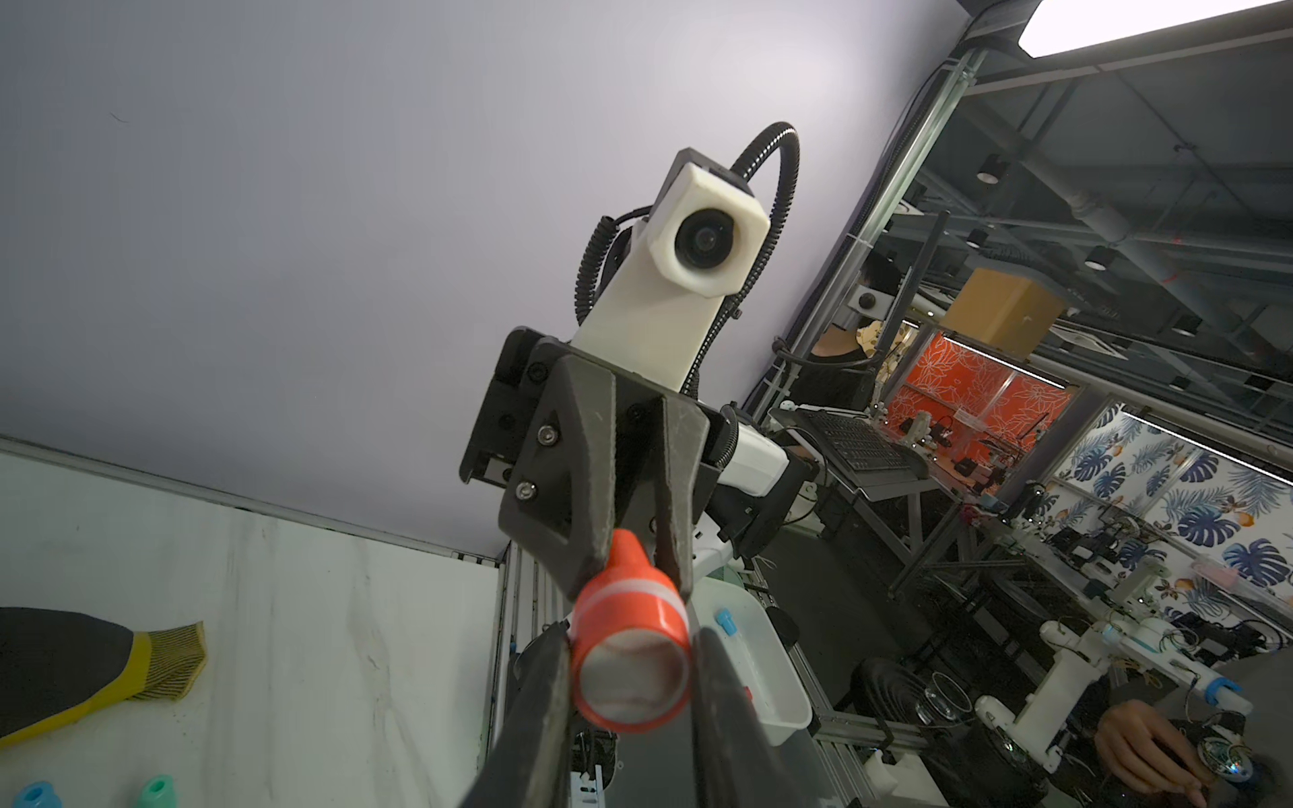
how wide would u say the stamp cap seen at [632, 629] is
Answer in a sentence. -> That'd be about 0.9 inches.
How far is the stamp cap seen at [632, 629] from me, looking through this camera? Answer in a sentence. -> The camera is 3.3 inches from the stamp cap seen at [632, 629].
